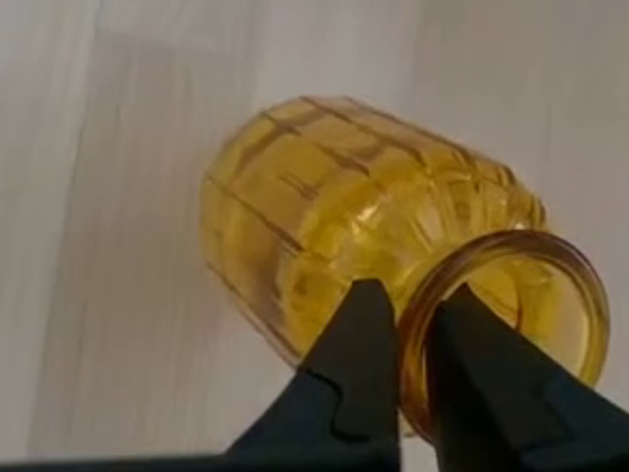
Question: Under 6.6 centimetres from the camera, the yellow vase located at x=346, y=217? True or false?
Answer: False

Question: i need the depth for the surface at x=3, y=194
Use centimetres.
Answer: I'd say 19.2 centimetres.

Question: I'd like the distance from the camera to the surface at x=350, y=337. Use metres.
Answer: Depth: 0.085 metres.

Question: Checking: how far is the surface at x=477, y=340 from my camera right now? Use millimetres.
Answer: The camera is 84 millimetres from the surface at x=477, y=340.

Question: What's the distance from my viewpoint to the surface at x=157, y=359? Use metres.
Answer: Approximately 0.200 metres.

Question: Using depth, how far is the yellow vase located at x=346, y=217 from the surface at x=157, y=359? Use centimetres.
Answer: Looks like 9.7 centimetres.

